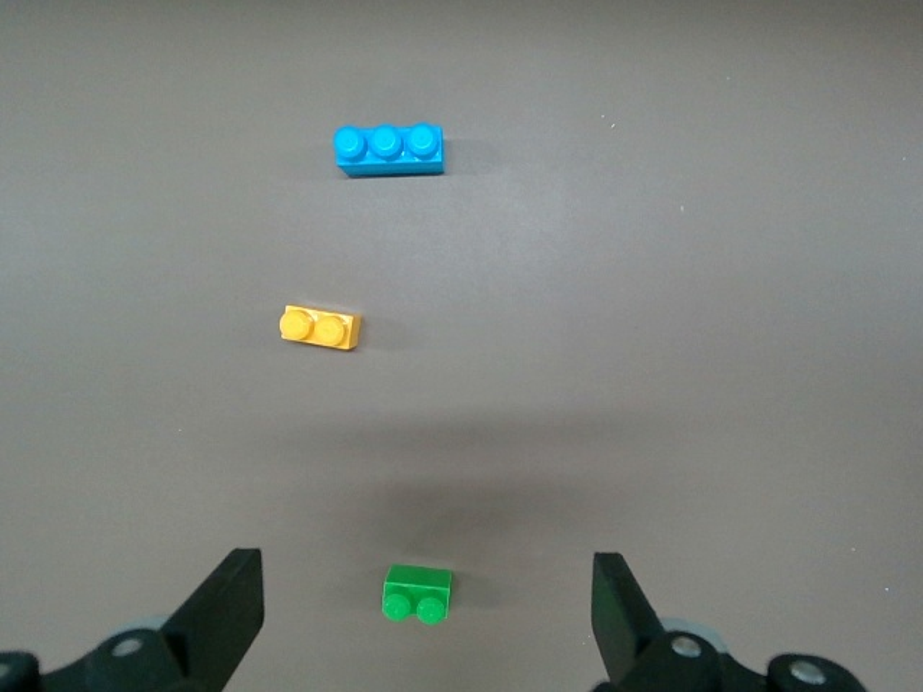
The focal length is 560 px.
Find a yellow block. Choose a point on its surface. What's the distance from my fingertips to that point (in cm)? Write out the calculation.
Where the fingertips would meet: at (430, 563), depth ≈ 16.4 cm
Yellow block: at (309, 325), depth ≈ 49.7 cm
Ahead = object depth - fingertip depth = 49.7 - 16.4 = 33.3 cm
Right of the fingertips ≈ -12.9 cm
Down from the fingertips ≈ -8.7 cm
Straight-line distance = √(ahead² + right² + down²) = √(33.3² + (-12.9)² + (-8.7)²) = 36.8 cm
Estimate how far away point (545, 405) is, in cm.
54.7
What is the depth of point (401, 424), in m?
0.551
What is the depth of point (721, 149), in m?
0.524
